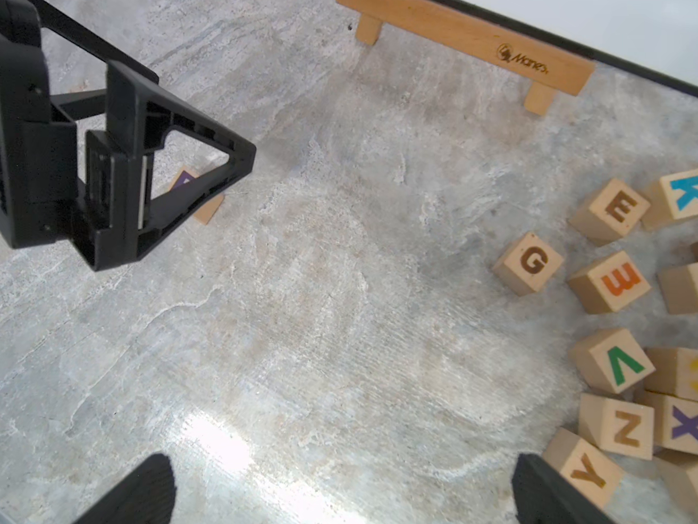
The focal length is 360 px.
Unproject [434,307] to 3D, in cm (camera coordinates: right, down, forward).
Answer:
(6.6, 3.3, 27.7)

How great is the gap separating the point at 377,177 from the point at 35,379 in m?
0.331

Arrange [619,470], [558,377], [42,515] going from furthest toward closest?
[42,515] → [558,377] → [619,470]

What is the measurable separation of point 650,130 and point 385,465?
318 mm

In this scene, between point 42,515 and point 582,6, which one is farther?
point 42,515

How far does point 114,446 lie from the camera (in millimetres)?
286

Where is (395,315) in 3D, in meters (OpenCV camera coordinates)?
(0.036, 0.039, 0.279)

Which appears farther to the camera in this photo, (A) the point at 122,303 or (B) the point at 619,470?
(A) the point at 122,303

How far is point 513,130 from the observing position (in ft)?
0.967

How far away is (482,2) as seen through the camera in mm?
255

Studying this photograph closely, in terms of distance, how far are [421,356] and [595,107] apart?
23.5 cm

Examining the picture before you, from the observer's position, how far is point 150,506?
0.082 meters

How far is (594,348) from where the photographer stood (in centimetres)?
23.1

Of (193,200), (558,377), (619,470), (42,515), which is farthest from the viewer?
(42,515)

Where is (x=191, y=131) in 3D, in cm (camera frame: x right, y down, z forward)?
(-6.3, -4.9, 14.5)

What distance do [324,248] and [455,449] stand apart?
6.81 inches

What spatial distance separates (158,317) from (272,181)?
0.471 ft

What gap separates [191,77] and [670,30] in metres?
0.367

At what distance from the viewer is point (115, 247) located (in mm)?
137

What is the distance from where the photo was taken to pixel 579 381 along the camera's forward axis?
255mm

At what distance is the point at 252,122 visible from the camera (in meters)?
0.324

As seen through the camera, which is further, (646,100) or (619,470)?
(646,100)

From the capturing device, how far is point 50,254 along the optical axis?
1.064 ft
